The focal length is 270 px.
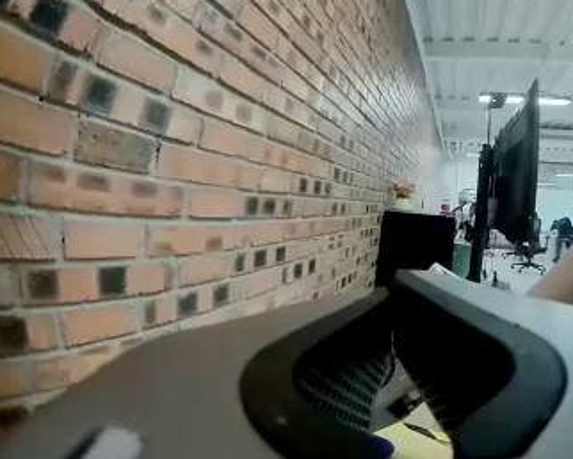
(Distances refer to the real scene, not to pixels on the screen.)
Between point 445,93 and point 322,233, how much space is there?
11.008 feet

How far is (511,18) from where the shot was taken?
1235 mm

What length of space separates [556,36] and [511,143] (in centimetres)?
178.9

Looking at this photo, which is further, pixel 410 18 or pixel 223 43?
pixel 410 18

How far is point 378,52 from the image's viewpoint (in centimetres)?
101.1

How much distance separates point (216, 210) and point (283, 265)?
0.952 feet

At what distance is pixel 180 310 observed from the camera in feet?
1.72

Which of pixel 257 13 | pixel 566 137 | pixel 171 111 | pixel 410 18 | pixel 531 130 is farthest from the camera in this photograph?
pixel 566 137

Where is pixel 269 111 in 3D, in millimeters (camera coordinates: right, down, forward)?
(-50, -260, 590)

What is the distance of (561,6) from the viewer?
827 millimetres

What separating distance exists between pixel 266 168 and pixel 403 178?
152.6 centimetres

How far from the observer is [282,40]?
0.54 meters

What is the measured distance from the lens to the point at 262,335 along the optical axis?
8.9cm

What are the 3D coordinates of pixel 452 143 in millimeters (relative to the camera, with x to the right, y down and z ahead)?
(2511, -1249, 3436)

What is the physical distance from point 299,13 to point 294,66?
0.14 metres

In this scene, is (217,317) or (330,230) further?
(330,230)

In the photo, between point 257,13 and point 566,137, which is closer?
point 257,13

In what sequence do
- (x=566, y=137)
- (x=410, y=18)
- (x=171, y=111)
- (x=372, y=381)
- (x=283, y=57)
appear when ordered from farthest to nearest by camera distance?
(x=566, y=137), (x=410, y=18), (x=283, y=57), (x=171, y=111), (x=372, y=381)

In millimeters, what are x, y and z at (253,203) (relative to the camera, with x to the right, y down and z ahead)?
(-73, -55, 627)

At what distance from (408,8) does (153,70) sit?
5.881 feet

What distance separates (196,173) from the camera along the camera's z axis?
1.604 ft

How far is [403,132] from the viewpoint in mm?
1646

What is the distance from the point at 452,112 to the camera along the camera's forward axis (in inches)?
115.91
